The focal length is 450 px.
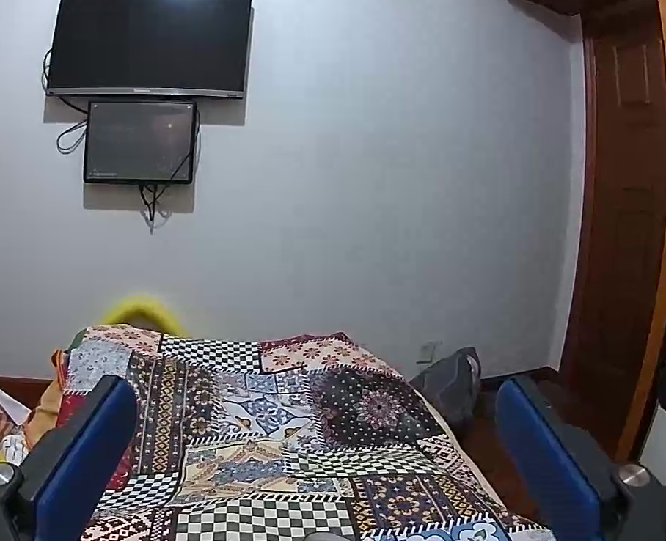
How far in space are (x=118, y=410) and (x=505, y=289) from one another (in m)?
2.182

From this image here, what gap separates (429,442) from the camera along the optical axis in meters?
0.832

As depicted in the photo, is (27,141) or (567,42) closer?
(27,141)

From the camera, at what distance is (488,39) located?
183.0 cm

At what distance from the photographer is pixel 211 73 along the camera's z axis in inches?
56.62

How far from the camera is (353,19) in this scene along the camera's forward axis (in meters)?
1.622

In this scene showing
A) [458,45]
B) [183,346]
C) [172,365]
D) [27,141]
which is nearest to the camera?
[172,365]

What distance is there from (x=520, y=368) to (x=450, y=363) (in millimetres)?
637

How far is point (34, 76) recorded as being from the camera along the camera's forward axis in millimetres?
1282

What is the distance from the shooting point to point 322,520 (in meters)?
0.482

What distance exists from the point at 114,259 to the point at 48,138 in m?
0.520

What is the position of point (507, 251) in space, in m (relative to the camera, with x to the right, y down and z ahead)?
(0.840, -0.085, 2.051)

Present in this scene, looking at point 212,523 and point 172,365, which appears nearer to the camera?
point 212,523

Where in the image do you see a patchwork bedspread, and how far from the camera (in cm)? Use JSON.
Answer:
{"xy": [258, 442], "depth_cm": 73.3}

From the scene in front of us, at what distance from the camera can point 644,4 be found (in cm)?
148.4

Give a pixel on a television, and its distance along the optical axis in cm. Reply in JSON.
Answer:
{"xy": [152, 39], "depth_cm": 134.3}

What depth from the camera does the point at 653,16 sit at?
57.29 inches

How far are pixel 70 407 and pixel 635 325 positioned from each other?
213.8 cm

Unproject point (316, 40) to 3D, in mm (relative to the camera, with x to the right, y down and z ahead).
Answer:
(-59, -894, 1596)
